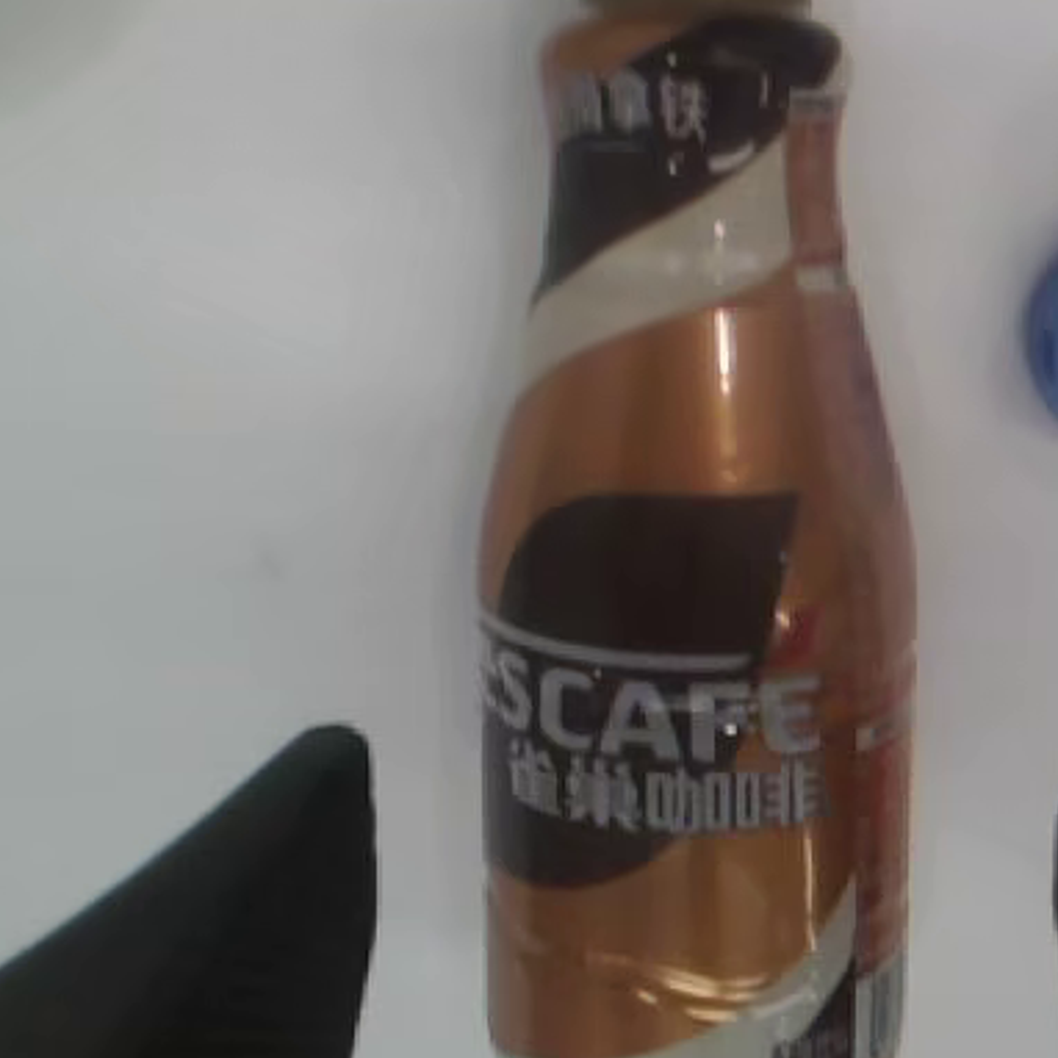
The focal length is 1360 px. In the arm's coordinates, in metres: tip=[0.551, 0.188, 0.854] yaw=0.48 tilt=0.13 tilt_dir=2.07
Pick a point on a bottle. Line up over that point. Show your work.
Bottle: at (696, 574)
Where the gripper would land: (716, 671)
Error right in the image ≈ -0.002 m
Error up in the image ≈ 0.011 m
Image right, in the arm's axes = (cos(yaw), sin(yaw)) = (cos(0.48), sin(0.48)) = (0.887, 0.462)
Image up, in the arm's axes = (-sin(yaw), cos(yaw)) = (-0.462, 0.887)
Move = error right · image right + error up · image up = -0.002 · (0.887, 0.462) + 0.011 · (-0.462, 0.887) = (-0.007, 0.009) m
New position = tip + move = (0.551, 0.188) + (-0.007, 0.009) = (0.544, 0.197) m
Distance to move = √((-0.007)² + 0.009²) = 0.011 m
Lined up before moving (within 0.02 m)? 0.011 < 0.02, so yes
